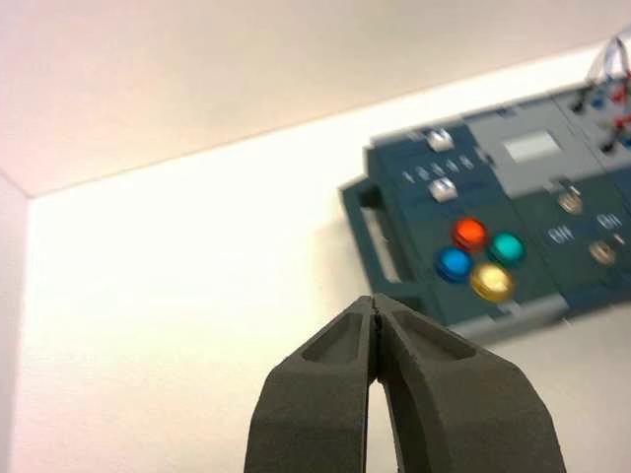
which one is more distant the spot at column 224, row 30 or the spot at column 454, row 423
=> The spot at column 224, row 30
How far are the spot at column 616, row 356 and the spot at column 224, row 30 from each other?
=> 0.498 m
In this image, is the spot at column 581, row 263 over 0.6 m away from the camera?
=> No
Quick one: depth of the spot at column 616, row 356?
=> 0.372 m
